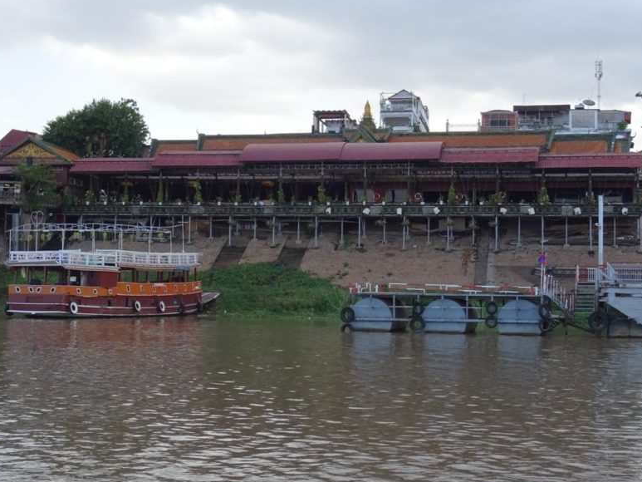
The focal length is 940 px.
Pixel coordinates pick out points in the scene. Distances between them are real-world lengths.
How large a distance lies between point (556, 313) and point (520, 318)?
2.01 meters

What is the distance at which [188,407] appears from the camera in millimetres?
23415

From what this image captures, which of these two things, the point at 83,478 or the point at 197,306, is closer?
the point at 83,478

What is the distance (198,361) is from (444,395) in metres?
10.1

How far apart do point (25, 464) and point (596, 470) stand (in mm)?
10581

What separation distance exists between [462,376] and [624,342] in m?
15.7

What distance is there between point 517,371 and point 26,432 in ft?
56.4

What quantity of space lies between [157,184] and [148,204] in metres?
6.95

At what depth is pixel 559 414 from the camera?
2348 centimetres

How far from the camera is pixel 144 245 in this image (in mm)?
69195

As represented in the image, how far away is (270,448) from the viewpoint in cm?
1902

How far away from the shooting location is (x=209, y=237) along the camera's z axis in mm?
71619

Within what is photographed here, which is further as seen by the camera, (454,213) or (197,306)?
(454,213)

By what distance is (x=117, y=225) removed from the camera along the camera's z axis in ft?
234

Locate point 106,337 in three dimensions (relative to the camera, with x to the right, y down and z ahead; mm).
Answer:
(-9262, 4182, 40577)

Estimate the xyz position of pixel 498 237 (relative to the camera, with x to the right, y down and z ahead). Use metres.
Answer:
(12.56, -0.27, 67.00)

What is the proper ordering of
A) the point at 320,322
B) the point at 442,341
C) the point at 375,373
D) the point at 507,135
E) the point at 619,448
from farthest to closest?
1. the point at 507,135
2. the point at 320,322
3. the point at 442,341
4. the point at 375,373
5. the point at 619,448

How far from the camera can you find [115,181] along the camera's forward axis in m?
79.3

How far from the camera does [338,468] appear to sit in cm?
1754

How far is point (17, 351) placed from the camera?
3440 cm

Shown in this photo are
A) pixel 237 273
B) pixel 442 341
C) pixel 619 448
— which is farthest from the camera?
pixel 237 273

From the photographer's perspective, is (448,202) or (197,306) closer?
(197,306)

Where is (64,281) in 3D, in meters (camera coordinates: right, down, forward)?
(-14.30, 2.25, 52.19)
